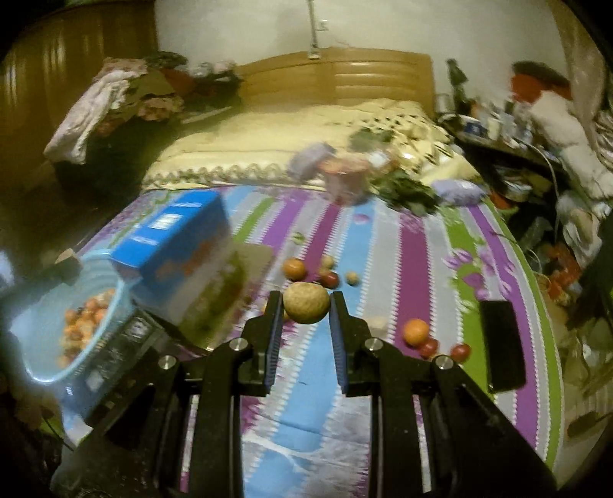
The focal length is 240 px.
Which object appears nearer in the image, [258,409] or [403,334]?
[258,409]

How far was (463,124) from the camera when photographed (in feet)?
2.94

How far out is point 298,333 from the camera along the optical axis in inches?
13.17

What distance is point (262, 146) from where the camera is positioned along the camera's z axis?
0.91 m

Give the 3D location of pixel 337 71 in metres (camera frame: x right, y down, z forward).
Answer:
(0.238, -1.166, 1.278)

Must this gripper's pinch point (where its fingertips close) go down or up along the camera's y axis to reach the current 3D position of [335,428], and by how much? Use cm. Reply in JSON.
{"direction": "down", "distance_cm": 18.3}

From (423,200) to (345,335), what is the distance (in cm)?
55.6

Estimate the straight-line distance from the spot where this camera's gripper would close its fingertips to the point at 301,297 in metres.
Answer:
0.02

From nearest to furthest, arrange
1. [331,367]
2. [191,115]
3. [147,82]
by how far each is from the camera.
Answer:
[331,367] → [147,82] → [191,115]

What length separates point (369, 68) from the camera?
1.20 meters

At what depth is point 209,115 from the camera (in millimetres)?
1382

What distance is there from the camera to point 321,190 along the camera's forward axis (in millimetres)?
684

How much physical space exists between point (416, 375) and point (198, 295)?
297 millimetres

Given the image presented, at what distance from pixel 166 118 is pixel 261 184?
106.2 centimetres

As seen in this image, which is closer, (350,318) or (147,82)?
(350,318)

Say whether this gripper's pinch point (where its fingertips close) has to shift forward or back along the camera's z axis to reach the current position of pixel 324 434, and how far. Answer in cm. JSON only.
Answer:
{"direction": "forward", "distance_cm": 8.2}

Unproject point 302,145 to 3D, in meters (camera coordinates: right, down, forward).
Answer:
(0.001, -0.384, 0.867)

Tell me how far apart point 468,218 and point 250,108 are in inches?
67.19

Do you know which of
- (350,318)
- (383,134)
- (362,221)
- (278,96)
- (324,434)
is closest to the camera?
(350,318)

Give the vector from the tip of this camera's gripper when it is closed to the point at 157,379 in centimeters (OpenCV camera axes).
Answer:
(-4.8, 0.8, -7.2)

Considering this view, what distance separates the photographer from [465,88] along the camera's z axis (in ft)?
3.45

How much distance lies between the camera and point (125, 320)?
252 mm

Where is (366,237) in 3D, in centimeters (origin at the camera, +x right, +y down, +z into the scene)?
(13.7, -1.4, 49.2)

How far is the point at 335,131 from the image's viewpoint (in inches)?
36.91

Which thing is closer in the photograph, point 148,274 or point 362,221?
point 148,274

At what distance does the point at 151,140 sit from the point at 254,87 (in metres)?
0.87

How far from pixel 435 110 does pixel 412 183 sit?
3.814ft
